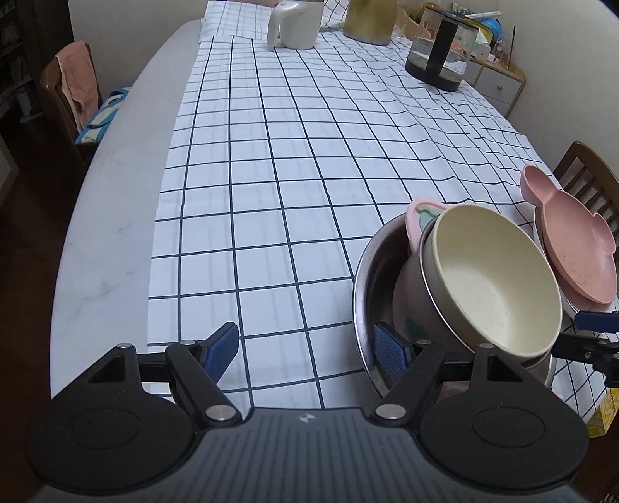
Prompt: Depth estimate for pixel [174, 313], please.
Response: About 199 mm.

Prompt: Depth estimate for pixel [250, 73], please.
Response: About 419 mm.

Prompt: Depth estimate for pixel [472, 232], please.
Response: About 183 mm.

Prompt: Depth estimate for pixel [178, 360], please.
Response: About 82 mm.

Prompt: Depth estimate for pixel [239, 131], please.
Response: About 321 mm.

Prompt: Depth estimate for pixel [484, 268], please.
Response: About 191 mm.

